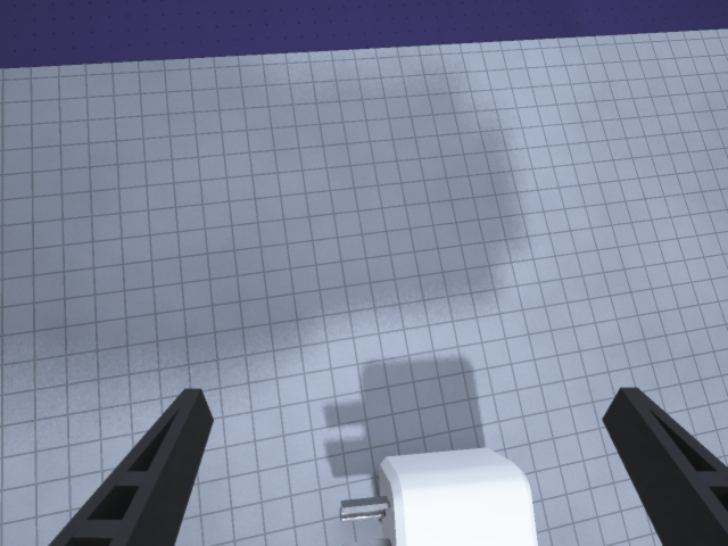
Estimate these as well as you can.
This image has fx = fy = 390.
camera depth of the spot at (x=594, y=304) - 17.3 centimetres
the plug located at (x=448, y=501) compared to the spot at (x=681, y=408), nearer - the plug located at (x=448, y=501)
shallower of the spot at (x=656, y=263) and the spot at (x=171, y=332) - the spot at (x=171, y=332)
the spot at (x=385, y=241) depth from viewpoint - 16.8 centimetres
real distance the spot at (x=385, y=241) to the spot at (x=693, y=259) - 14.7 centimetres
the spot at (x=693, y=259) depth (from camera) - 18.3 centimetres
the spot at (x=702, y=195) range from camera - 19.1 centimetres
